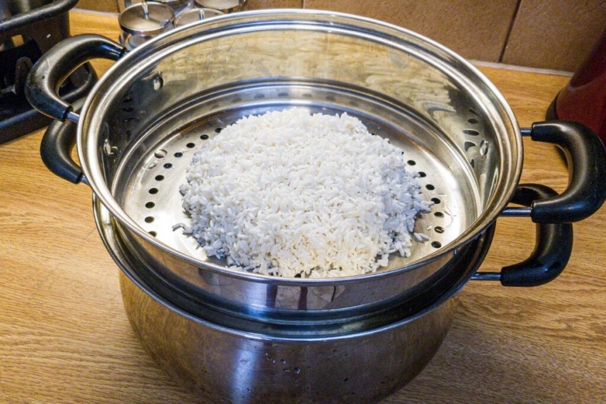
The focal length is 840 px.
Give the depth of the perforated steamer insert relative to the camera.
67.7cm
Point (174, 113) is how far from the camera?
65.3cm
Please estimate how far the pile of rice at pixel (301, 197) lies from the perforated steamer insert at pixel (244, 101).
16.3cm
